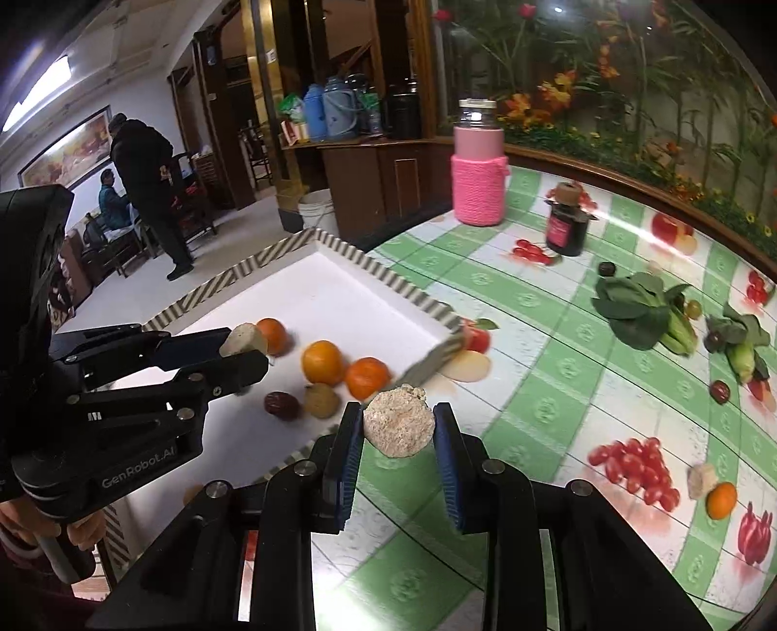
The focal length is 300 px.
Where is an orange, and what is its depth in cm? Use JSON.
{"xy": [322, 358], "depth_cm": 20.9}
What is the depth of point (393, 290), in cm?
26.8
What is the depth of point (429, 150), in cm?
120.2
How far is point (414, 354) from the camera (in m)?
0.24
